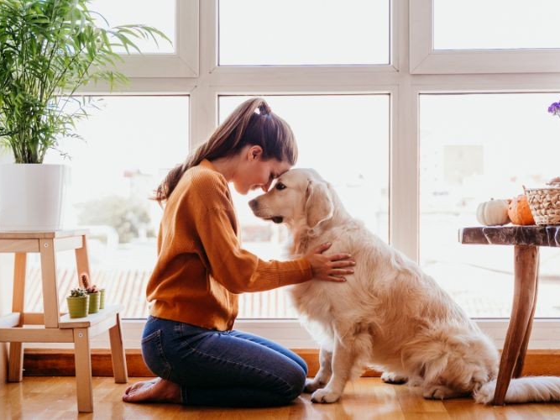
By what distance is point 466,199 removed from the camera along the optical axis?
2953 mm

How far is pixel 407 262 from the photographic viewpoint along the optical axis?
8.06 feet

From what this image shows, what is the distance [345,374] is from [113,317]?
952 millimetres

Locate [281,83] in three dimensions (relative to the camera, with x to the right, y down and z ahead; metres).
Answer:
(0.01, -0.58, 2.92)

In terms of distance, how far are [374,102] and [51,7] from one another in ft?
4.71

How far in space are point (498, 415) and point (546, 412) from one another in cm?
19

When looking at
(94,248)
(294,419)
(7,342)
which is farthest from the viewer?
(94,248)

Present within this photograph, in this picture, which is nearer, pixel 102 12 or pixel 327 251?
pixel 327 251

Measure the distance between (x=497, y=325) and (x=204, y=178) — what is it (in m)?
1.54

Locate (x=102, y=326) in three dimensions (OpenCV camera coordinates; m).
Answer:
(-0.67, 0.44, 2.43)

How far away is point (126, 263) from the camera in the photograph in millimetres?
3061

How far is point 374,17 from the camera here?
9.61ft

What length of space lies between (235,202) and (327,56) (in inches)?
31.7

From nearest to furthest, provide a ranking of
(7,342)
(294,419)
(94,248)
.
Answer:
(294,419) < (7,342) < (94,248)

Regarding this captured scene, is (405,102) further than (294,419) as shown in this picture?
Yes

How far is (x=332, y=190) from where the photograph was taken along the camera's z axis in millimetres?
2434

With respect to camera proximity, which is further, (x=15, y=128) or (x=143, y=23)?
(x=143, y=23)

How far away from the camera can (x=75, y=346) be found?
7.52 ft

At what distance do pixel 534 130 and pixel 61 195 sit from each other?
6.91 ft

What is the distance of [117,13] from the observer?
2956 mm

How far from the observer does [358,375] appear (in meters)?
2.35

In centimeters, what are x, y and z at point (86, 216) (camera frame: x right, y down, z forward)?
(-93, 3, 308)

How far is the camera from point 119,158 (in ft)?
10.0
